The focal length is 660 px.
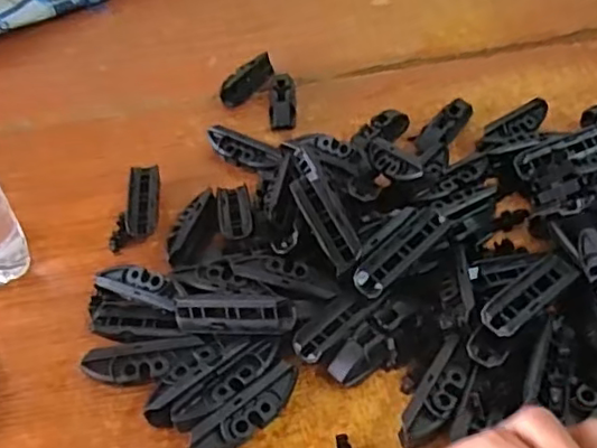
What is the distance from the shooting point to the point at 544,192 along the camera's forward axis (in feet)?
1.471

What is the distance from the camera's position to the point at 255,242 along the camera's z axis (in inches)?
17.38

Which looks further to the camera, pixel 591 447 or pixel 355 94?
pixel 355 94

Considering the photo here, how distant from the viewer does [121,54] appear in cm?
65.6

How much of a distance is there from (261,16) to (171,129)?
0.196 metres

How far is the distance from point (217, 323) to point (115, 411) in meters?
0.075

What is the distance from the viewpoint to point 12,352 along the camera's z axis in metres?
0.406

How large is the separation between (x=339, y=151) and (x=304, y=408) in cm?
20.2

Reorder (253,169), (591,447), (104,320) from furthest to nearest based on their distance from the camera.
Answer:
1. (253,169)
2. (104,320)
3. (591,447)

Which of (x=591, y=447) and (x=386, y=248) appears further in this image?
(x=386, y=248)

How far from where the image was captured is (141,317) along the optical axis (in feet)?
1.302

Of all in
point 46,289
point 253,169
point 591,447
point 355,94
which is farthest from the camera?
point 355,94

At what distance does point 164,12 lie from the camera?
706mm

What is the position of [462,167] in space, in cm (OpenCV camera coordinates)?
(11.6, -4.0, 46.6)

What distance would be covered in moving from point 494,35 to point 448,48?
0.050 meters

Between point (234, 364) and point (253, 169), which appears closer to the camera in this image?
point (234, 364)

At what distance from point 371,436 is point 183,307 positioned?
12.9cm

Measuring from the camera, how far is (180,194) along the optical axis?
0.499 meters

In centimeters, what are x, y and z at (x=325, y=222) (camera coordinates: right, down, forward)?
(1.7, -0.1, 41.0)

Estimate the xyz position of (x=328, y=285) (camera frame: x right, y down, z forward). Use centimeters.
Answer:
(1.8, 3.7, 39.9)

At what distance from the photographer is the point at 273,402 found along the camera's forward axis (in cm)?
35.3

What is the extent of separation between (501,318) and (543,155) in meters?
0.166

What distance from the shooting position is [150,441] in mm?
356
